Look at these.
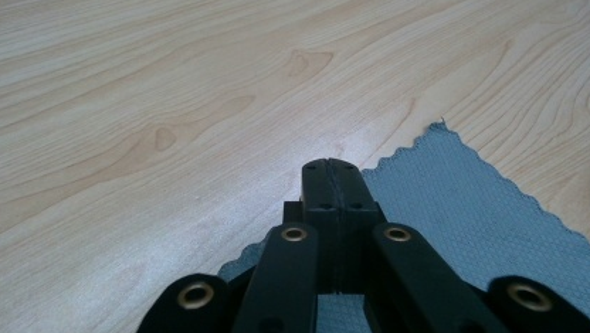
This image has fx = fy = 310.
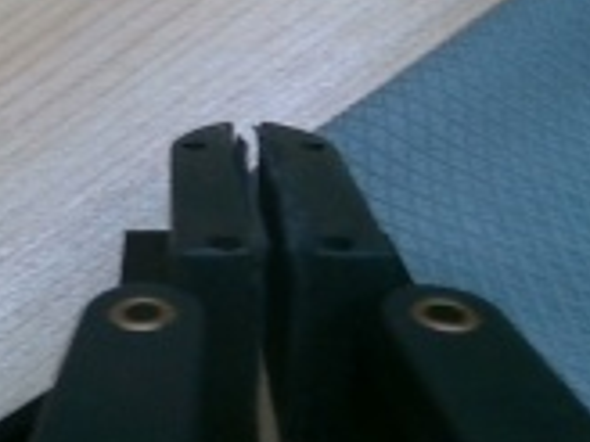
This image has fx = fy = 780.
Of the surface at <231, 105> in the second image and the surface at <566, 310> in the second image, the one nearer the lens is the surface at <566, 310> in the second image.
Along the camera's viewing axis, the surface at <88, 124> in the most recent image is 121 mm out.
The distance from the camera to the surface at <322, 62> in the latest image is 129 mm.
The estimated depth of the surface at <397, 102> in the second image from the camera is 109 mm.
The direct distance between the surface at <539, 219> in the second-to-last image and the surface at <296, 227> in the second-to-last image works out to 156 mm.
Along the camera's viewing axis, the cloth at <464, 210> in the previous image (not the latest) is 162 mm out.
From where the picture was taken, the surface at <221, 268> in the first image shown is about 137 mm away.
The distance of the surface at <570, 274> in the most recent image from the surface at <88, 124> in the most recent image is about 72 mm.
